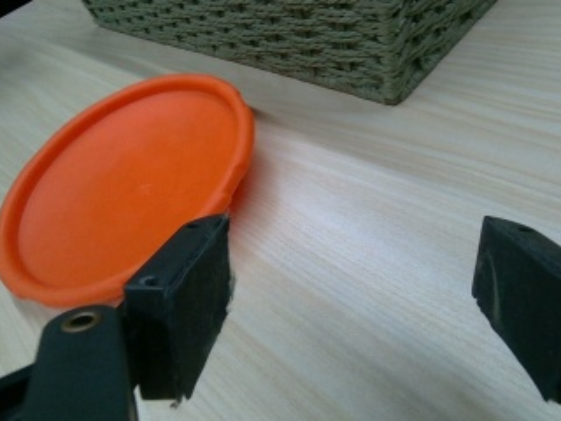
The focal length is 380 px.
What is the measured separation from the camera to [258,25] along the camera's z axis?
242 millimetres

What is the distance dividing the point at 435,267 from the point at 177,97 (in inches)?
7.31

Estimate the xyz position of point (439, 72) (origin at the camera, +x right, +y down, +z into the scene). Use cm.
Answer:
(9.3, -8.1, 21.5)

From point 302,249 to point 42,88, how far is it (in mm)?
329

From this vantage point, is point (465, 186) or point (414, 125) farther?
point (414, 125)

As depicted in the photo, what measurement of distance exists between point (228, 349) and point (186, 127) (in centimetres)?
13.8

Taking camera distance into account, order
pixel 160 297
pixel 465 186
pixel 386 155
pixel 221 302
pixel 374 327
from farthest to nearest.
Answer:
pixel 386 155, pixel 465 186, pixel 374 327, pixel 221 302, pixel 160 297

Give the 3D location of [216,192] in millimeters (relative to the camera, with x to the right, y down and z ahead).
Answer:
(-28, -8, 172)

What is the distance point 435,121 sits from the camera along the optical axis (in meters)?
0.192

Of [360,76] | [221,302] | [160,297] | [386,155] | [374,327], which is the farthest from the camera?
[360,76]

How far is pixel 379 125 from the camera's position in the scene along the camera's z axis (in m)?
0.203

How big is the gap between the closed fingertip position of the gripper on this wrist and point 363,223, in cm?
6.0

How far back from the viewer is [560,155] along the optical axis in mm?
157

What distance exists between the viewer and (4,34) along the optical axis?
0.514 meters

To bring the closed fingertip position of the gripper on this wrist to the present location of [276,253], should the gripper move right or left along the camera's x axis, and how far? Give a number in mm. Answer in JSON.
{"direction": "left", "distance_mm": 21}

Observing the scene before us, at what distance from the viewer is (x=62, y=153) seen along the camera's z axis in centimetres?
25.3

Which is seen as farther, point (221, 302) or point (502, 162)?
point (502, 162)

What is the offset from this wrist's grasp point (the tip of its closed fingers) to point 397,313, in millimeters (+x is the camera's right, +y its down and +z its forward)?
(25, 30, 28)

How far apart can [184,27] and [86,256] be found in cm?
20.1

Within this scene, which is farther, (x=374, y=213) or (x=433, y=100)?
(x=433, y=100)

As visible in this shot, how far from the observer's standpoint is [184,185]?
0.213 m

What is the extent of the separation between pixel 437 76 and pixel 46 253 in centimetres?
23.5

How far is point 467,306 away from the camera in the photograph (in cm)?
13.2

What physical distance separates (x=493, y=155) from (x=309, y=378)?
0.417 feet

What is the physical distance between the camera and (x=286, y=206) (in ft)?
0.618

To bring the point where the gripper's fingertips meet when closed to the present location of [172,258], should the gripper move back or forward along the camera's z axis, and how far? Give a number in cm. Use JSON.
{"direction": "back", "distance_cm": 3.3}

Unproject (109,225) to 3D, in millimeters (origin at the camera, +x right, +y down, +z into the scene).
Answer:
(-91, 8, 213)
